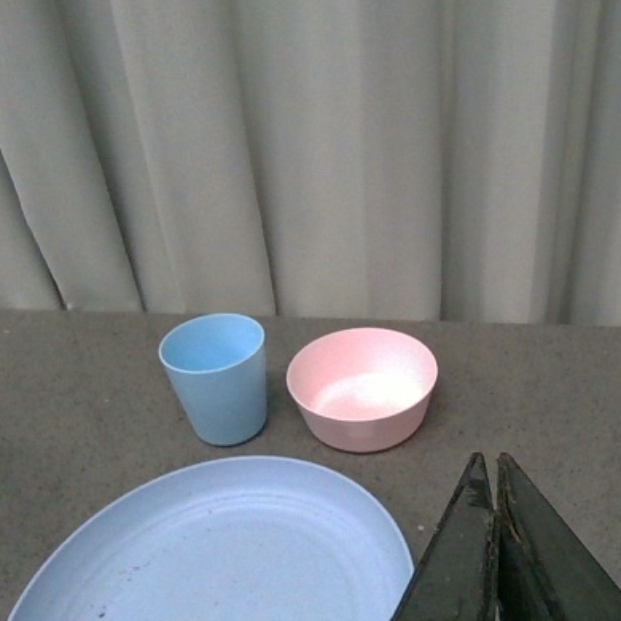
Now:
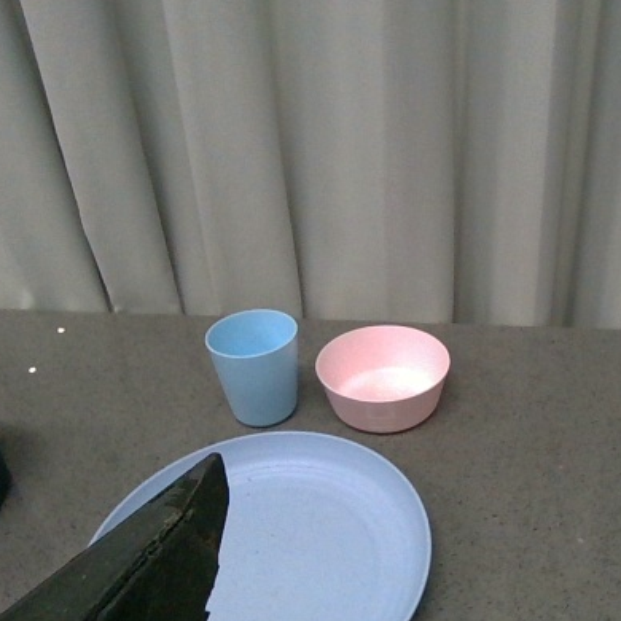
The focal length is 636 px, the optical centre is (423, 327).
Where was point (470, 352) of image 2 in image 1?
[460, 354]
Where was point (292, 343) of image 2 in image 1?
[258, 353]
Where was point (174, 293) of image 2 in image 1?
[133, 290]
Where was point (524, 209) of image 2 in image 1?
[519, 196]
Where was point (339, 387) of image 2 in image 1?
[313, 401]
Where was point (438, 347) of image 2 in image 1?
[424, 354]
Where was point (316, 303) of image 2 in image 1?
[289, 299]
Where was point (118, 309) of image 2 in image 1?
[71, 307]
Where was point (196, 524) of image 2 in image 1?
on the gripper
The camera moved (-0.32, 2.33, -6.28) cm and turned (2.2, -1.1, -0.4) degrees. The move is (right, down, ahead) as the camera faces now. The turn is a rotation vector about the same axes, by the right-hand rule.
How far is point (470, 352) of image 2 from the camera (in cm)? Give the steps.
In image 1: (460, 354)
Lens distortion: small
With the camera's turn undone = (460, 354) rotated by (-2.2, 1.1, 0.4) degrees = (472, 379)
Disparity in y = 379 − 352 = 27 px
Pixels from centre = 379 − 327 = 52 px
Depth = (focal length × move down − pixels from centre × move ahead) / disparity = (636 × 2.33 − 52 × (-6.28)) / 27 = (1481.88 − (-326.56)) / 27 = 1808.44 / 27 = 67.0 cm
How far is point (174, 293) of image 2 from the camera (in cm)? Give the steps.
In image 1: (133, 290)
Lens distortion: small
With the camera's turn undone = (133, 290) rotated by (-2.2, 1.1, 0.4) degrees = (148, 313)
Disparity in x = 148 − 174 = -26 px
Pixels from centre = 148 − 423 = -275 px
Depth = (focal length × move right − pixels from centre × move ahead) / disparity = (636 × (-0.32) − (-275) × (-6.28)) / (-26) = (-203.52 − 1727) / (-26) = -1930.52 / (-26) = 74.3 cm
